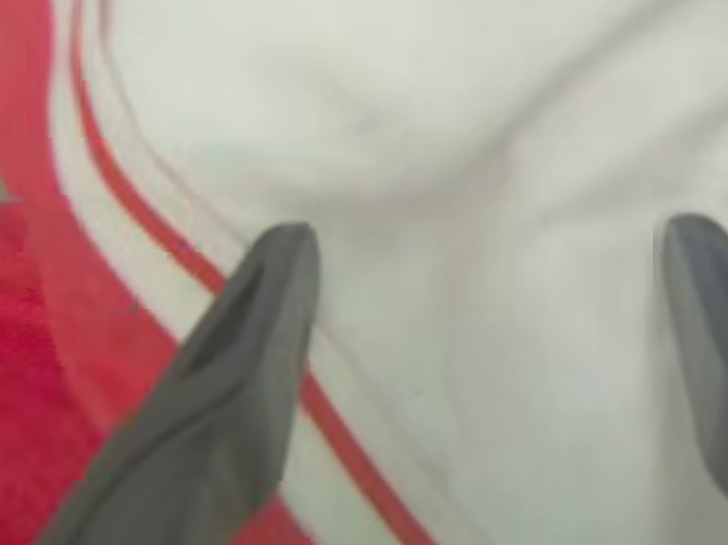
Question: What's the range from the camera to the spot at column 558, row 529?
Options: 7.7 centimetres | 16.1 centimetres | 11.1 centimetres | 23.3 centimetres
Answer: 11.1 centimetres

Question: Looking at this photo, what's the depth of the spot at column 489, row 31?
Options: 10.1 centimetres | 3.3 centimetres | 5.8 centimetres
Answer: 10.1 centimetres

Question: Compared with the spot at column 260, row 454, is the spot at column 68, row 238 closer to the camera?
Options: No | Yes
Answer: No

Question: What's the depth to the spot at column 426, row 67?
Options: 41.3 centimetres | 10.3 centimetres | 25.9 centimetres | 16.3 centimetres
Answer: 10.3 centimetres

